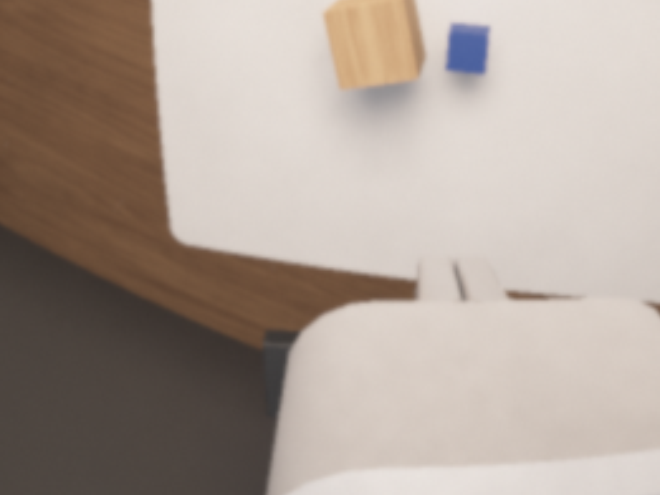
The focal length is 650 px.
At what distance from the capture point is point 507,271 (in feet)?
1.404

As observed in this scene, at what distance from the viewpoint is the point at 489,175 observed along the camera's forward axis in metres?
0.394

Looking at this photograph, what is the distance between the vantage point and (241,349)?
32.10 inches

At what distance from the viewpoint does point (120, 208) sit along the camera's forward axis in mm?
479

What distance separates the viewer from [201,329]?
32.30 inches

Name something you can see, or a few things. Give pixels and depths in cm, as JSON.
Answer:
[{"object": "block", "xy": [469, 49], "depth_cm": 33.2}]

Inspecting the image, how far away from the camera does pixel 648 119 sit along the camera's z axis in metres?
0.350

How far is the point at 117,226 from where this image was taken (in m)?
0.489
